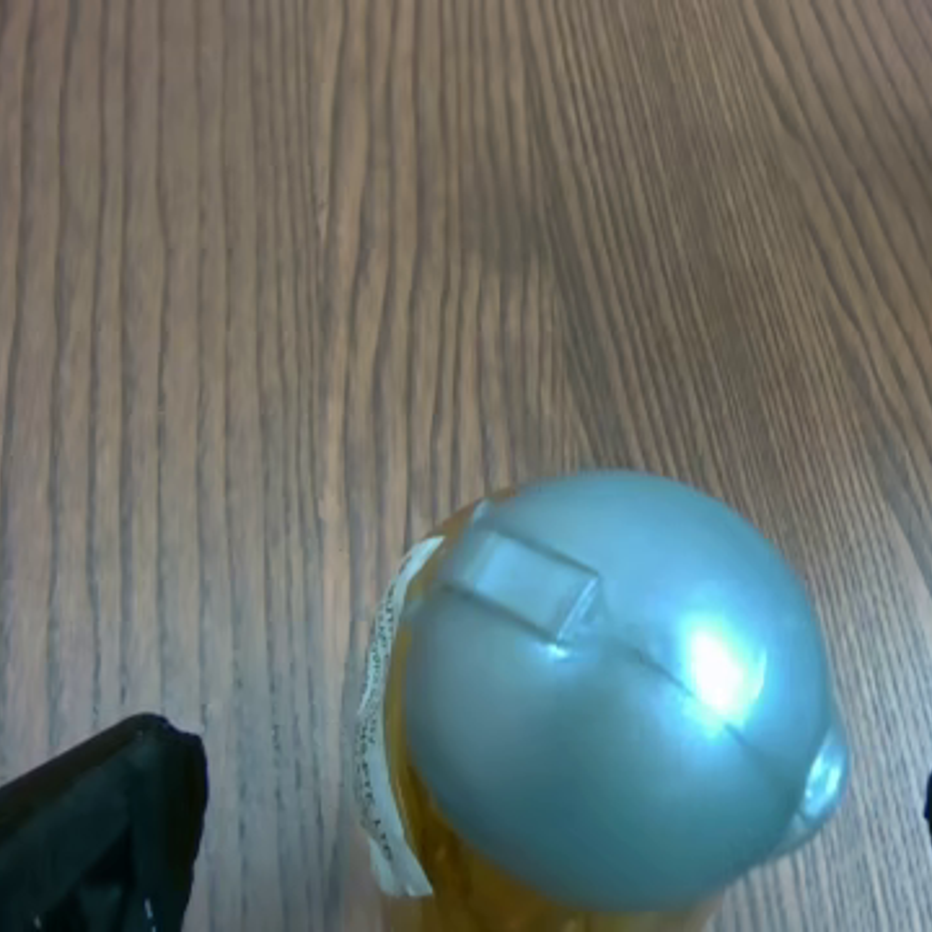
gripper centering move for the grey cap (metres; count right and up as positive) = [0.005, 0.033]
